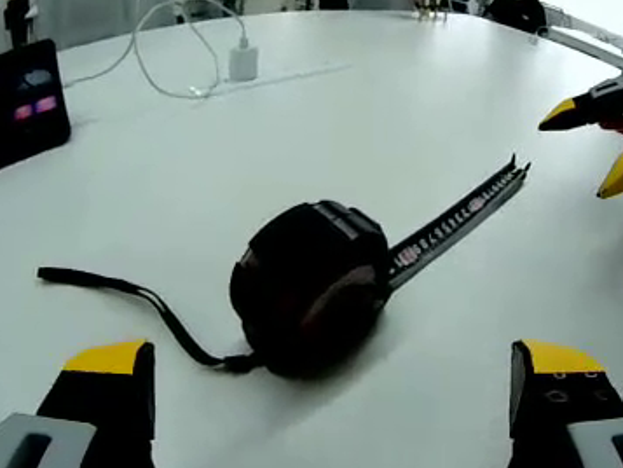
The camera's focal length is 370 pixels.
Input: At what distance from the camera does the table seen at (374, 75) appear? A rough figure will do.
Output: 0.61 meters.
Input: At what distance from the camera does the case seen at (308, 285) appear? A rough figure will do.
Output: 0.16 meters.
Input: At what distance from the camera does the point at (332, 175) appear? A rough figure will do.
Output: 0.36 meters.
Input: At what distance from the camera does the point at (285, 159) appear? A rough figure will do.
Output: 0.38 meters.
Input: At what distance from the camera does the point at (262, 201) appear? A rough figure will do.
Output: 0.32 meters.
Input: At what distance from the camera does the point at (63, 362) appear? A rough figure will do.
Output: 0.19 meters.
